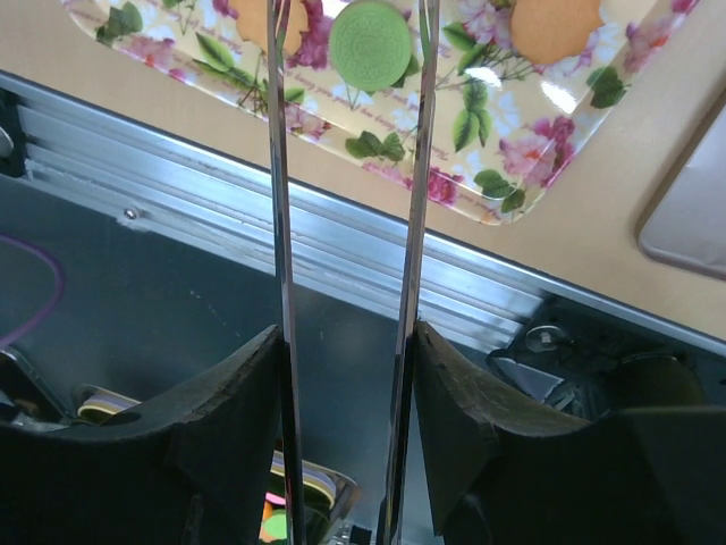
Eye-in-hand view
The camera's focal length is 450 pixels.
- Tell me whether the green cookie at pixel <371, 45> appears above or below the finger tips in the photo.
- The green cookie at pixel <371, 45> appears above the finger tips in the photo.
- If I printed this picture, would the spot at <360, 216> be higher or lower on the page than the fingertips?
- In the picture, the spot at <360, 216> appears higher than the fingertips.
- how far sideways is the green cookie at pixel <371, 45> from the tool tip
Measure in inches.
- Probably 0.4 inches to the right.
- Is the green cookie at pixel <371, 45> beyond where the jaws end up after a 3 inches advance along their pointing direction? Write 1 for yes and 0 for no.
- 1
